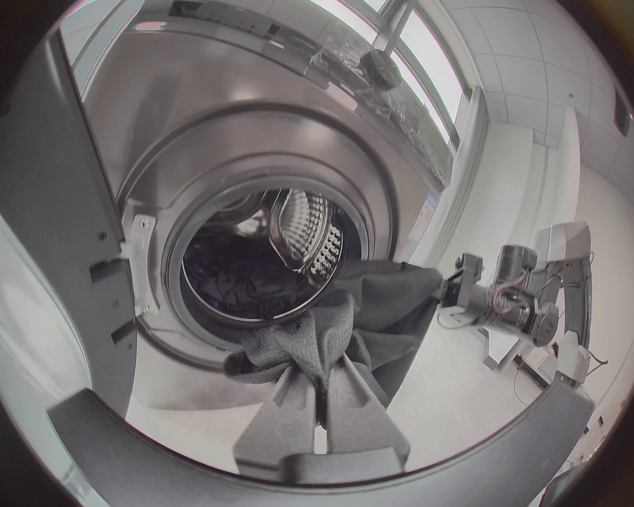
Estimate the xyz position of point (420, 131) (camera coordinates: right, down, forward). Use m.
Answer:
(0.166, -0.192, 0.210)

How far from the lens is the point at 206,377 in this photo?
252 mm

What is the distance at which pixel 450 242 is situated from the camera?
6.259 ft

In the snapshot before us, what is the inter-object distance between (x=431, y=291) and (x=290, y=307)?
1.001ft

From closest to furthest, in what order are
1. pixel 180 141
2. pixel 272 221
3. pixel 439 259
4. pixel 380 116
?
pixel 180 141, pixel 380 116, pixel 272 221, pixel 439 259

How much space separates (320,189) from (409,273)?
133 mm

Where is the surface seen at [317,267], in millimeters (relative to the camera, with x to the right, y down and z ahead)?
(3, 36, 400)

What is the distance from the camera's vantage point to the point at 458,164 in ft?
4.660

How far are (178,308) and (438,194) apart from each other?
51.1cm

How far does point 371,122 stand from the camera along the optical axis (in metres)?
0.175

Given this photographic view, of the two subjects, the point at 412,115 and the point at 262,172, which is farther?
the point at 412,115

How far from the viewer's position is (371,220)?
26.4cm

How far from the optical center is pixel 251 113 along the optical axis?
127 millimetres

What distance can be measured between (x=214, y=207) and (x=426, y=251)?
1.949 metres

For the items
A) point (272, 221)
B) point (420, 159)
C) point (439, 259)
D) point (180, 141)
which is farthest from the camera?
point (439, 259)

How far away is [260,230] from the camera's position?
462mm

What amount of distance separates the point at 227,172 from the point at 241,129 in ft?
0.142

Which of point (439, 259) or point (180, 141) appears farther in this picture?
point (439, 259)

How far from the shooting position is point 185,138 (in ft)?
0.368

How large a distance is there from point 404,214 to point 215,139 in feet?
0.986

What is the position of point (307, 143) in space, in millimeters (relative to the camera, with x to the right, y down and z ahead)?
(-9, -119, 168)

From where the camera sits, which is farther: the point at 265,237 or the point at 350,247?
the point at 265,237

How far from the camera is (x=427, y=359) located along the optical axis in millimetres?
879
